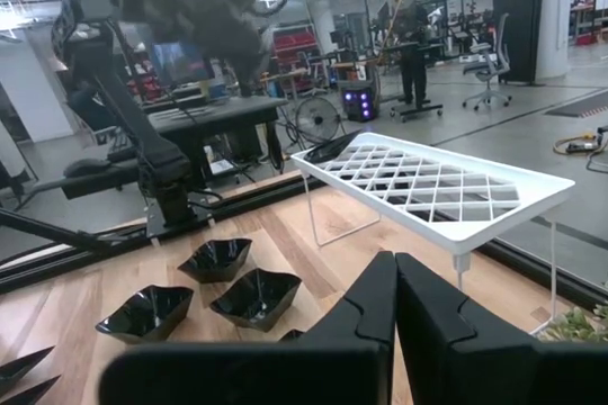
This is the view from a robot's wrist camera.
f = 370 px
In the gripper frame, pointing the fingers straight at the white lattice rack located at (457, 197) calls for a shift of 3.1 inches to the right and 2.3 inches down.
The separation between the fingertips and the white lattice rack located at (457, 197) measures 9.7 inches.
